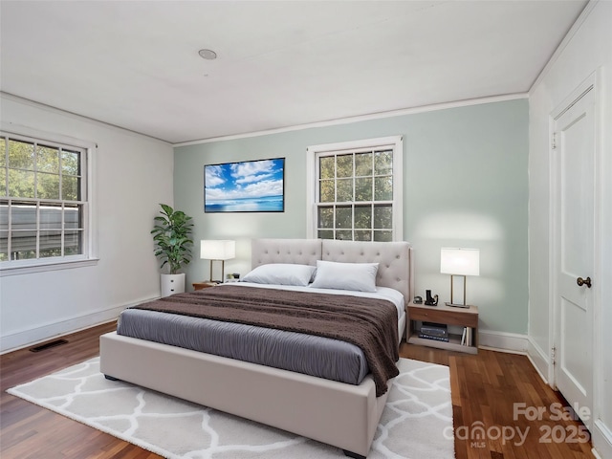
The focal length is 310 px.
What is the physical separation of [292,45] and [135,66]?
4.61 ft

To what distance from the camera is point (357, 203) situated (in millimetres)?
4023

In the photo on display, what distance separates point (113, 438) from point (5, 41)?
9.58 feet

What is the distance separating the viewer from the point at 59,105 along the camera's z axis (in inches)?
140

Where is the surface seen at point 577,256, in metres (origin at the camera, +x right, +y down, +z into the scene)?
(1.87, 0.19, 2.14)

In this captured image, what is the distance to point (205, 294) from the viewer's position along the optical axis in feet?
9.91

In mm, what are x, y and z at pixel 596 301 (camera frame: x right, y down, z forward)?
(1710, 425, 1828)

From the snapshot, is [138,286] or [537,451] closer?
[537,451]

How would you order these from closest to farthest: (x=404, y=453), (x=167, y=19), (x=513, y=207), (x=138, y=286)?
1. (x=404, y=453)
2. (x=167, y=19)
3. (x=513, y=207)
4. (x=138, y=286)

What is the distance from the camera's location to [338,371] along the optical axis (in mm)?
1783

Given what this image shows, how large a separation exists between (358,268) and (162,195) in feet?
11.4

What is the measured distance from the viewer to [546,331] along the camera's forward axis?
266cm

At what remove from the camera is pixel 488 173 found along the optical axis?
335cm

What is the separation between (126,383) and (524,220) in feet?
13.2

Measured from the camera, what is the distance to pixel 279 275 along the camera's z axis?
11.9 ft

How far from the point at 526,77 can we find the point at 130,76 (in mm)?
3669

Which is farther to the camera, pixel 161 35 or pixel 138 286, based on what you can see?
pixel 138 286

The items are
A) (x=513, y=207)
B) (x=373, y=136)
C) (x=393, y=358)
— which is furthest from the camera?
(x=373, y=136)

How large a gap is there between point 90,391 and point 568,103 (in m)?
4.15

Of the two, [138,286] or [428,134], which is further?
[138,286]

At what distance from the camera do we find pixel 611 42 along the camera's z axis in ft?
5.58

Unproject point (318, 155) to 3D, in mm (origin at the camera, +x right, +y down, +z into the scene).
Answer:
(176, -1012, 4238)

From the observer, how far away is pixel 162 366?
2.27 m
